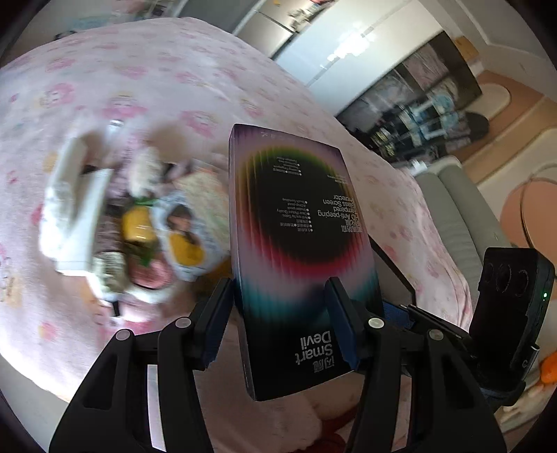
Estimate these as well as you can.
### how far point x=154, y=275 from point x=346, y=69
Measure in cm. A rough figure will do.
197

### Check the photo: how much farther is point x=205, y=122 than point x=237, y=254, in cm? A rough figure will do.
28

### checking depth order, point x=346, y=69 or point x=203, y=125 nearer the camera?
point x=203, y=125

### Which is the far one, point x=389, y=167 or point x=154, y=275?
point x=389, y=167

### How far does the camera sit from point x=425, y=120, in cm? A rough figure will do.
151

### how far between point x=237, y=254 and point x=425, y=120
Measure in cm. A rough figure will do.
229

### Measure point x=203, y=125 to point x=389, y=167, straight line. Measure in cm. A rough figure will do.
113

